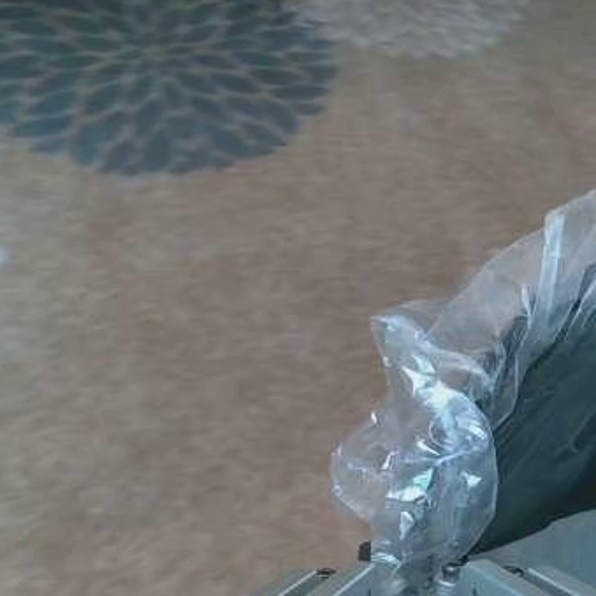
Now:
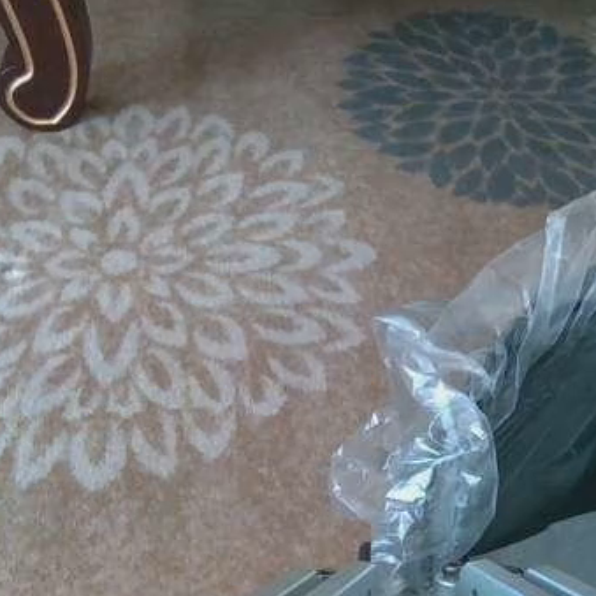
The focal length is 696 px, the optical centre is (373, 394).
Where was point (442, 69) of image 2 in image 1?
[86, 30]
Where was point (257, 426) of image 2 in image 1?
out of view
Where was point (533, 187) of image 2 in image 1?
[195, 150]
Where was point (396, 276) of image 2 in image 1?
[30, 277]
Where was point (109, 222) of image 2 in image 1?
out of view
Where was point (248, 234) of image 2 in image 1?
out of view
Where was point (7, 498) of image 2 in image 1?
out of view
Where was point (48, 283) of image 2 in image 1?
out of view
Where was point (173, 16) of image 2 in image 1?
out of view
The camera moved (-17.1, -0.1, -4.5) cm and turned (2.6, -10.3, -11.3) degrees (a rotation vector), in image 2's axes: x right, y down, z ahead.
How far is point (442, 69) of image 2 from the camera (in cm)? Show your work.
Match in image 1: (86, 30)
Lens distortion: small
With the camera's turn undone = (86, 30) rotated by (-2.6, 10.3, 11.3) degrees = (295, 51)
Shift in x = 295 − 442 = -147 px
Pixels from centre = 295 − 373 = -78 px
Depth = (focal length × move right − pixels from centre × move ahead) ÷ shift = (696 × (-17.1) − (-78) × (-4.5)) ÷ (-147) = (-11901.6 − 351) ÷ (-147) = -12252.6 ÷ (-147) = 83.4 cm
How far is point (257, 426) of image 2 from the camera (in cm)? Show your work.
Match in image 1: out of view, so can't triangulate
Estimated depth ≈ 53.9 cm
